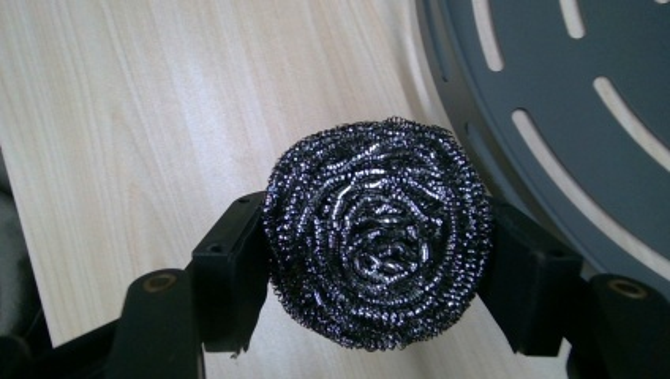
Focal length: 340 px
Where along the depth axis is the corner rack at (x=569, y=87), counting from the camera? [inches] A rough figure will do.
6 in

How far off is the corner rack at (x=569, y=87) from the table at (x=143, y=103)? [inches] A rough figure will do.
9 in

dist the surface at (x=340, y=40) to the steel-wool scourer at (x=378, y=232)? [inches] A rough figure will do.
5 in

what depth is the surface at (x=305, y=237) at
[inches] A rough figure will do.
3 in

Tell which is farther away: the table at (x=143, y=103) or the steel-wool scourer at (x=378, y=232).
the table

Nearer to camera: the surface at (x=541, y=283), or the surface at (x=515, y=98)?
the surface at (x=541, y=283)

Measure the surface at (x=618, y=187) to the surface at (x=541, y=283), straight line. [inches] A rough figure will do.
5 in

Could you estimate how far the surface at (x=141, y=112) is from the camera? [inches] A rough figure will do.
7 in

